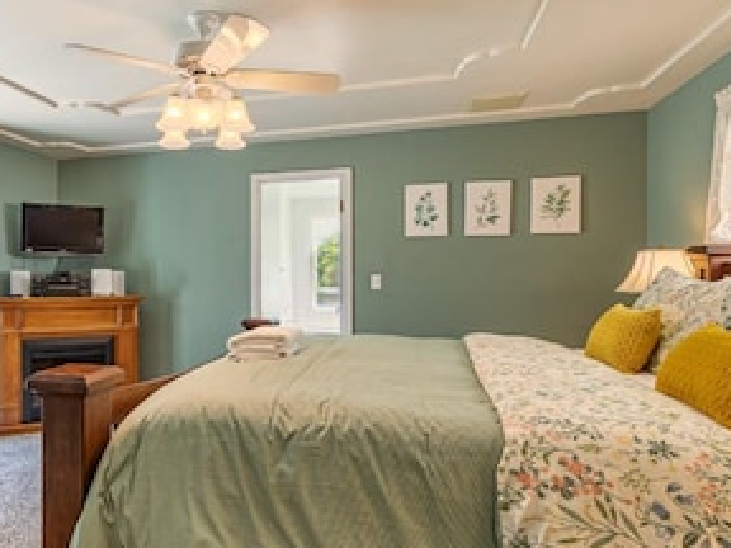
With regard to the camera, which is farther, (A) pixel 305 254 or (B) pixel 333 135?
(A) pixel 305 254

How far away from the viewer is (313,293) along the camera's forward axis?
7036mm

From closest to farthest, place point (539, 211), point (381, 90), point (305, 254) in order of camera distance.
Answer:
point (381, 90)
point (539, 211)
point (305, 254)

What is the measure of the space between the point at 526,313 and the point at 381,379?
115 inches

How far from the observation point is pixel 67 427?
1383 mm

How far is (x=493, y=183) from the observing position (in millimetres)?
4740

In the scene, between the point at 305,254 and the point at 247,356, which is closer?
the point at 247,356

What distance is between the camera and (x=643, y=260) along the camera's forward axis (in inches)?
143

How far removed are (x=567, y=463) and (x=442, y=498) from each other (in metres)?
0.26

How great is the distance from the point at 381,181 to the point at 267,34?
225cm

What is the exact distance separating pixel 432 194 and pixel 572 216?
948mm

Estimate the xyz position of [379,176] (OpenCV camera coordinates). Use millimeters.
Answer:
(21, -756, 4809)

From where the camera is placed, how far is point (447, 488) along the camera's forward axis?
138 centimetres

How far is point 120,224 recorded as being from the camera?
16.2ft

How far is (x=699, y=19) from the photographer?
3.18 m

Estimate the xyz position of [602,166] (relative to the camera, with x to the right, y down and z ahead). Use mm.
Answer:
(1518, -737, 4721)

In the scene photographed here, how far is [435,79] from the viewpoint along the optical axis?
12.3 feet

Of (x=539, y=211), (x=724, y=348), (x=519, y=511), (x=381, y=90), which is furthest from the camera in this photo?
(x=539, y=211)

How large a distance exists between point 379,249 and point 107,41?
2.69m

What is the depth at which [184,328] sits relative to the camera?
4.91 m

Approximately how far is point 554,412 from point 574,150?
350cm

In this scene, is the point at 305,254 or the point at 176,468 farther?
the point at 305,254

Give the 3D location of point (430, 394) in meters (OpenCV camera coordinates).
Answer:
(0.15, 0.35, 1.80)
